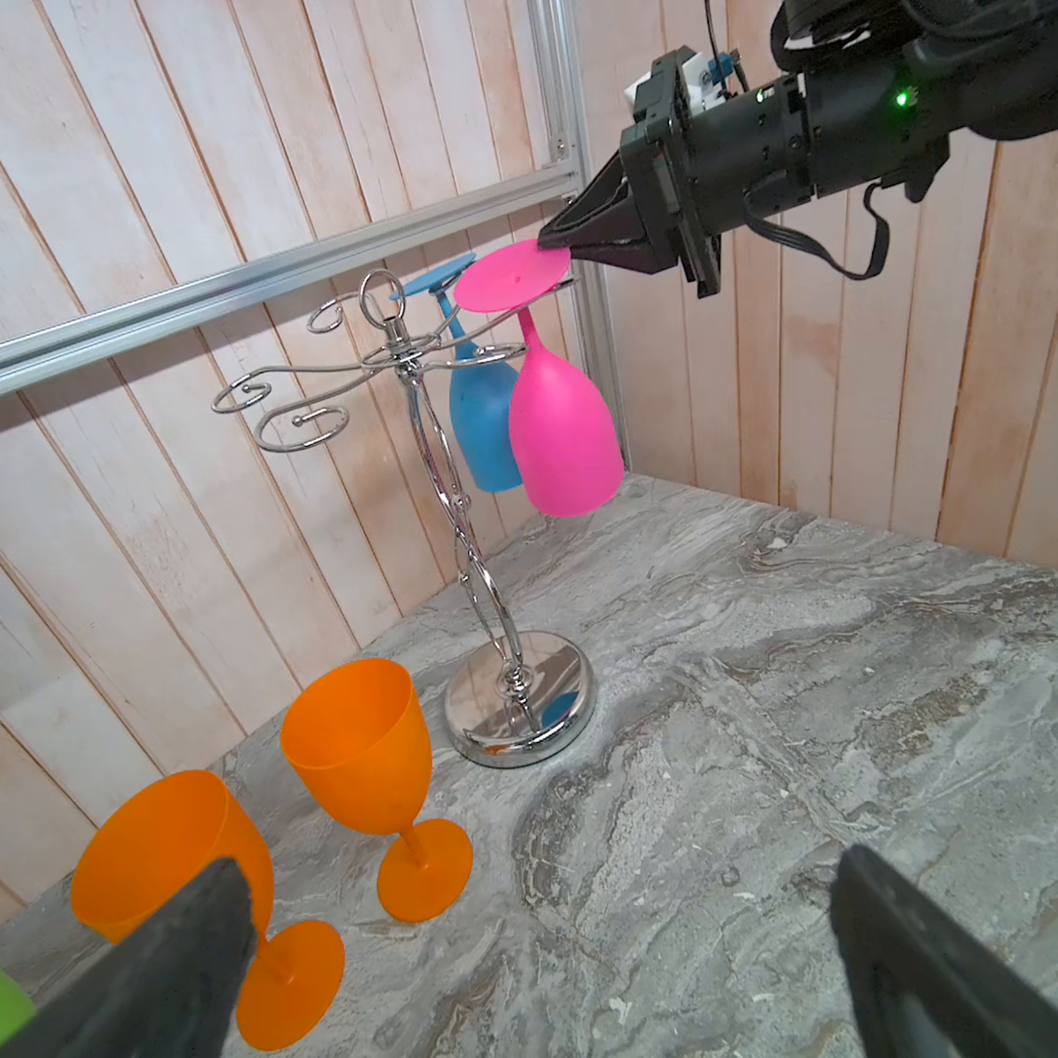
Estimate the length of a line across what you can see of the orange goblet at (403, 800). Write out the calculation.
Real size ≈ 18.4 cm
Opposite edges: (323, 677), (462, 890)
Size in the image = √((462 − 323)² + (890 − 677)²) = 254 px
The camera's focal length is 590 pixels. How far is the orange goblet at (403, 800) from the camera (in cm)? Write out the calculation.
Distance = focal length × real size / size in the image = 590 × 18.4 / 254 = 42.7 cm
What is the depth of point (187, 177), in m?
0.513
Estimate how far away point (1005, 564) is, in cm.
57.4
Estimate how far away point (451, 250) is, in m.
0.703
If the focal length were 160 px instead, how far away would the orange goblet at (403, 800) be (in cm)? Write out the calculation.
Distance = focal length × real size / size in the image = 160 × 18.4 / 254 = 11.6 cm
